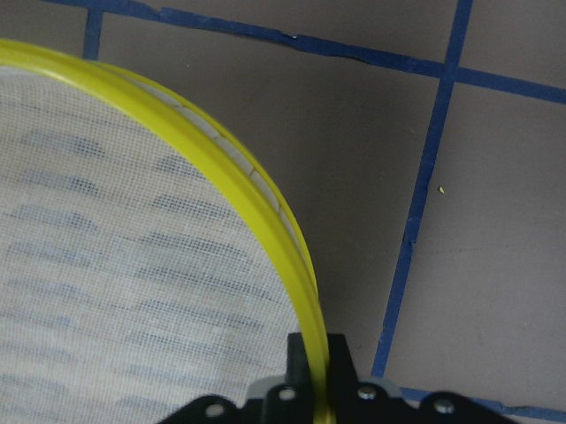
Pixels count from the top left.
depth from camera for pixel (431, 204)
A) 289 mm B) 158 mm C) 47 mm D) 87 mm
A
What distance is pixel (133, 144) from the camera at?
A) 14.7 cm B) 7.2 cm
A
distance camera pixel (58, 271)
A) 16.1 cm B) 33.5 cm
A
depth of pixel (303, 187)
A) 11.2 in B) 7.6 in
A
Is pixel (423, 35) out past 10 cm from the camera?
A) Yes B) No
A
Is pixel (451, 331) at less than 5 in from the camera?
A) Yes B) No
B
